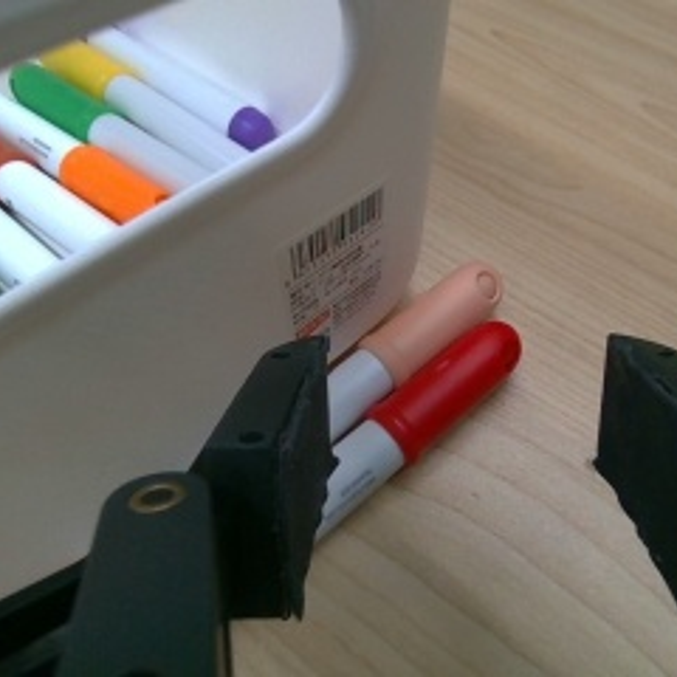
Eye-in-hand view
If I poke the pink cap at (449, 308) on its right side, will it slide toward the centre of the photo?
(a) yes
(b) no
a
To slide the red cap at (461, 373) toward the centre of the photo, which side of it should I push, right or left?
(a) left
(b) right
b
Which side of the red cap at (461, 373) do I nudge, right or left, so it ends up closer to the middle of the image?
(a) left
(b) right
b
